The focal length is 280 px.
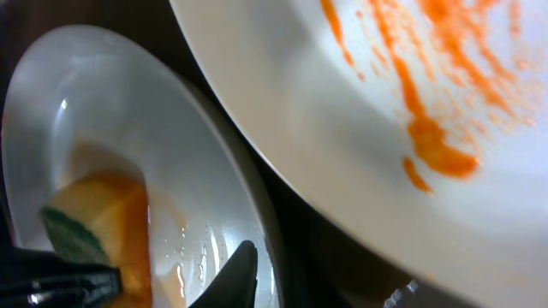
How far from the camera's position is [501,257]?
0.188 feet

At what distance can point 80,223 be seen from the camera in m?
0.121

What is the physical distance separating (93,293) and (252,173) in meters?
0.103

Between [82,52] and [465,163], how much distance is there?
15.6 cm

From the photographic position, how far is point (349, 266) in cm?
9.1

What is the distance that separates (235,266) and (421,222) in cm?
4.7

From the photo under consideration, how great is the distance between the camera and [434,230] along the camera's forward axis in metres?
0.063

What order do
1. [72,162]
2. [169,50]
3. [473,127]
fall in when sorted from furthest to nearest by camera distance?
[72,162] → [169,50] → [473,127]

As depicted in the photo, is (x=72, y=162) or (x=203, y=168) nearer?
(x=203, y=168)

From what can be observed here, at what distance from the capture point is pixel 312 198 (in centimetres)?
6.4

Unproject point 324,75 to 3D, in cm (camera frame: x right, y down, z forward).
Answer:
(1.4, -2.0, 7.2)

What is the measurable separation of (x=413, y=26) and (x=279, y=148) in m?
0.041

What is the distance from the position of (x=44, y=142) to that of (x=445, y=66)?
200mm

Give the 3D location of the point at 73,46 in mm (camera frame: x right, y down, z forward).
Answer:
(-93, -50, 130)

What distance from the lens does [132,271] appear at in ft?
0.447

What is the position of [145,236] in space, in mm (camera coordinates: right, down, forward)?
(-62, 41, 136)

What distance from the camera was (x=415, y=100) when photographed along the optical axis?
65mm

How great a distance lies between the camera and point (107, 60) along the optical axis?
0.123 metres

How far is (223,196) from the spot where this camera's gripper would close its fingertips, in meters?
0.029

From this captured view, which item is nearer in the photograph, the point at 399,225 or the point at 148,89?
the point at 399,225

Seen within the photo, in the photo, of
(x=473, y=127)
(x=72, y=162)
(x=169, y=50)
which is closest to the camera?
(x=473, y=127)

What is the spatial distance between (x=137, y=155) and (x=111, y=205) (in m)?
0.025

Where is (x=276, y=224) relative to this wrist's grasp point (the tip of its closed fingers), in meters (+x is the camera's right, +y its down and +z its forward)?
(0.002, -0.009, 0.006)

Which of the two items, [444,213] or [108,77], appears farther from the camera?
[108,77]

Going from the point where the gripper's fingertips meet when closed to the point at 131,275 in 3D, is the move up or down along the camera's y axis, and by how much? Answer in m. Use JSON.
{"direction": "down", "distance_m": 0.026}

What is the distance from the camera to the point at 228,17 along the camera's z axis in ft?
0.234

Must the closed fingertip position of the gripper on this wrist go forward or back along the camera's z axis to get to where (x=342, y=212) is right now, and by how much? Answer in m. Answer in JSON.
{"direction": "back", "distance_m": 0.030}
